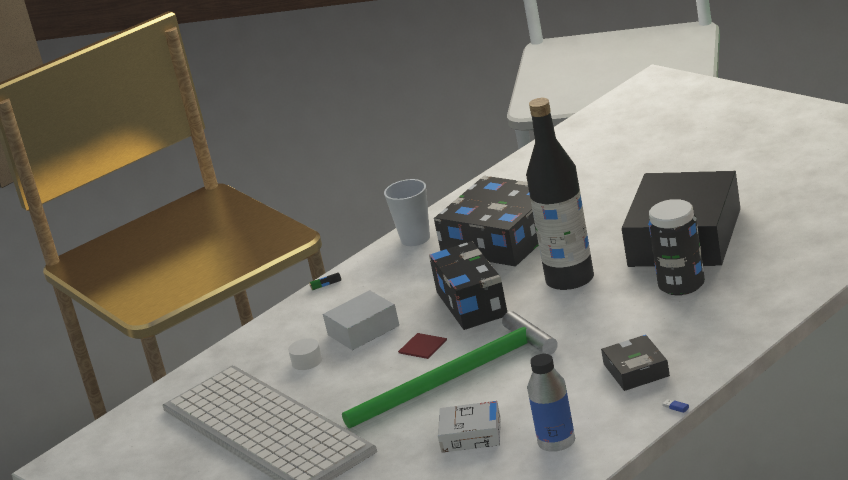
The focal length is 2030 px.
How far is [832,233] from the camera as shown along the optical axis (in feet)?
10.152

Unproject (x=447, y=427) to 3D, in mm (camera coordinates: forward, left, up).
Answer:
(2770, -32, -256)

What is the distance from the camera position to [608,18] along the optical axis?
19.074ft

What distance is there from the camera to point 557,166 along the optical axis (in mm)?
3006

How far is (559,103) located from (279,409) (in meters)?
1.541

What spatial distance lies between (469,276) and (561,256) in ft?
0.475

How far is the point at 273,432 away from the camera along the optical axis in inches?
112.74

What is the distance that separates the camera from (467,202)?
3.264m

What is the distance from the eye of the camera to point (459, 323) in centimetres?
306.0

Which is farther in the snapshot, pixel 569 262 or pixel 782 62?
pixel 782 62

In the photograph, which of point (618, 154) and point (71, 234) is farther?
point (71, 234)

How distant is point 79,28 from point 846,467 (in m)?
3.499

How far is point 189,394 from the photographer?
2.998 metres

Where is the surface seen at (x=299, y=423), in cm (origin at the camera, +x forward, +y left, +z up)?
(287.2, 17.7, -26.0)

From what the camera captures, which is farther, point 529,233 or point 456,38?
point 456,38

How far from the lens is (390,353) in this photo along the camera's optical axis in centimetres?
302.7

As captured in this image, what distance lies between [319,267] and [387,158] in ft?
4.398
